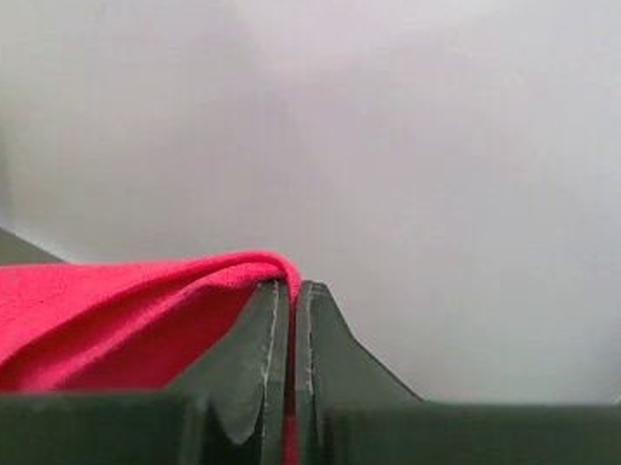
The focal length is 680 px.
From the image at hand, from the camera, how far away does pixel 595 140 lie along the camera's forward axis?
0.724 metres

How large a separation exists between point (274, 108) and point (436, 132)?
0.653 feet

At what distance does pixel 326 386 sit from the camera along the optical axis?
86mm

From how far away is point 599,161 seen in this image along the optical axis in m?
0.731

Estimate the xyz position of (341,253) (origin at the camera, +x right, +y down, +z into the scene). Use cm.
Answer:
(4.0, 2.6, 87.4)

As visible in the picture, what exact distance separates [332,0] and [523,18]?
207 millimetres

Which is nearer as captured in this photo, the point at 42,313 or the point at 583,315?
the point at 42,313

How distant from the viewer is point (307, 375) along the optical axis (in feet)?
0.296

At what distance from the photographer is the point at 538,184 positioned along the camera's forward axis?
2.498ft

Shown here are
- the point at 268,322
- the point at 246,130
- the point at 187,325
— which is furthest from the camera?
the point at 246,130

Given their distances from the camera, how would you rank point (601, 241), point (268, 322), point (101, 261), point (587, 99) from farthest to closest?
1. point (101, 261)
2. point (601, 241)
3. point (587, 99)
4. point (268, 322)

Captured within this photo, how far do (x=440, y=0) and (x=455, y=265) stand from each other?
31.3cm

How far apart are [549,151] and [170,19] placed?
18.60 inches

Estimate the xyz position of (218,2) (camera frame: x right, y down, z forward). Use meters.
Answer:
(-0.108, -0.272, 0.791)

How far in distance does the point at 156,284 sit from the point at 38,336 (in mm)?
28

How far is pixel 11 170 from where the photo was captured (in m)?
0.990

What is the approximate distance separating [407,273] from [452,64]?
0.266m

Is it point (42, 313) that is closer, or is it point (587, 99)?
point (42, 313)

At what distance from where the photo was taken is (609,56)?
686mm

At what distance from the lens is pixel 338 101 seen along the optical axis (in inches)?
31.29

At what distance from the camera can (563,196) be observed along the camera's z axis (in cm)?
75.8

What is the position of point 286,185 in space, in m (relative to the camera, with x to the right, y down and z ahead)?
(-0.031, -0.060, 0.860)
